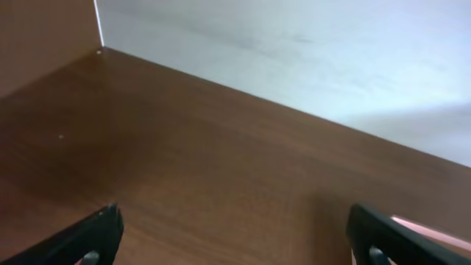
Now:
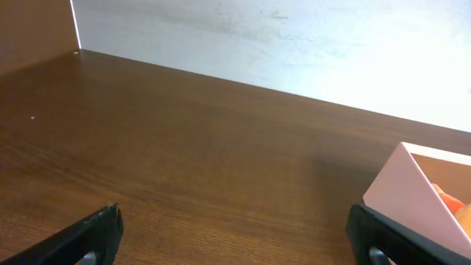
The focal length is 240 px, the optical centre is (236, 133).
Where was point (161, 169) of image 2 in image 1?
[172, 202]
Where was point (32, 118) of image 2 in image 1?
[61, 137]
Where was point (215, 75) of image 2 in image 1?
[233, 86]
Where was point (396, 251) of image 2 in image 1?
on the gripper
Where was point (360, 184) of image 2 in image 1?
hidden
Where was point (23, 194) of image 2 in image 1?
[58, 222]
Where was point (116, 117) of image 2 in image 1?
[136, 138]
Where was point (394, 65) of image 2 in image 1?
[414, 102]
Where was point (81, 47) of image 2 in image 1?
[104, 44]
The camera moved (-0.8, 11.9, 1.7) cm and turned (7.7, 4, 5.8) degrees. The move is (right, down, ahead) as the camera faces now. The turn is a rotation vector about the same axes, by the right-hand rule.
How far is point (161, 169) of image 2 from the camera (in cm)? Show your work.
In image 1: (172, 202)
Lens distortion: small
Corrected for the turn = (172, 202) rotated by (-7.7, -4, -5.8) degrees = (159, 248)
Disparity in y = 248 - 169 = 79 px
Pixels from centre = 248 - 133 = 115 px
Depth = (focal length * move down - pixels from centre * move ahead) / disparity = (240 * 11.9 - 115 * 1.7) / 79 = (2856 - 195.5) / 79 = 2660.5 / 79 = 33.7 cm
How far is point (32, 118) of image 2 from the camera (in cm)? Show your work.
In image 1: (61, 137)
Lens distortion: small
Corrected for the turn = (61, 137) rotated by (-7.7, -4, -5.8) degrees = (34, 191)
Disparity in y = 191 - 118 = 73 px
Pixels from centre = 191 - 133 = 58 px
Depth = (focal length * move down - pixels from centre * move ahead) / disparity = (240 * 11.9 - 58 * 1.7) / 73 = (2856 - 98.6) / 73 = 2757.4 / 73 = 37.8 cm
